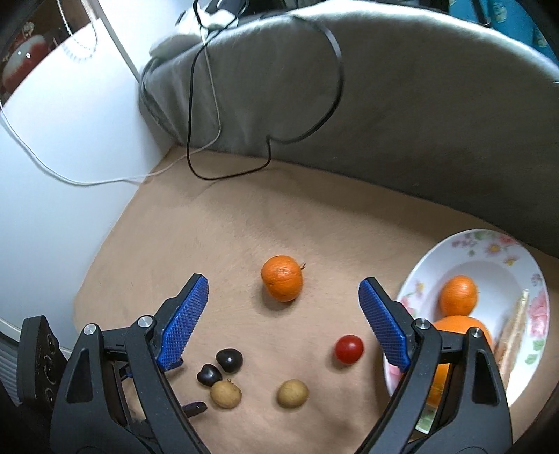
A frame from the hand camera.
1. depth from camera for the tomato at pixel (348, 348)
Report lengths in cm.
13.4 centimetres
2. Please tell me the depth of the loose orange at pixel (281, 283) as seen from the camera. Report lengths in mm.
167 millimetres
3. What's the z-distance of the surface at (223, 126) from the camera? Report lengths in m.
0.299 metres
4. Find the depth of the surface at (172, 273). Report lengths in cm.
24.3 centimetres
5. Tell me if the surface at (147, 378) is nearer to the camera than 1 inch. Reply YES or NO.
NO
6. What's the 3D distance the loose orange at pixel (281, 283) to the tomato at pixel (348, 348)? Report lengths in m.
0.075 metres
